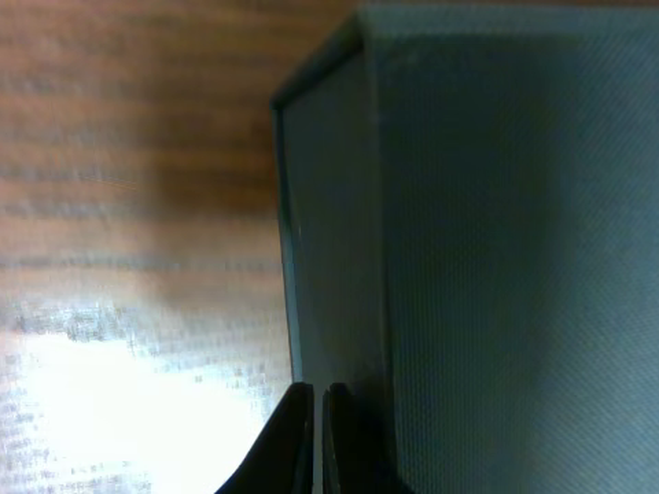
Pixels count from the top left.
Between the surface at (501, 250) and the surface at (242, 47), the distance is 9 centimeters.
Between the surface at (532, 475) and the surface at (507, 213), the distance is 5 centimeters.
Between the surface at (508, 76) and the surface at (636, 250), the distance is 5 centimeters.
Between the surface at (242, 47) and the surface at (636, 250), the one that comes first in depth is the surface at (636, 250).
Looking through the camera, the surface at (532, 475) is about 9 centimeters away.
In camera coordinates, the surface at (507, 213) has a depth of 8 centimeters.
From where the picture was taken, the surface at (508, 76) is about 8 centimeters away.
The range from the camera to the surface at (608, 233) is 9 centimeters.
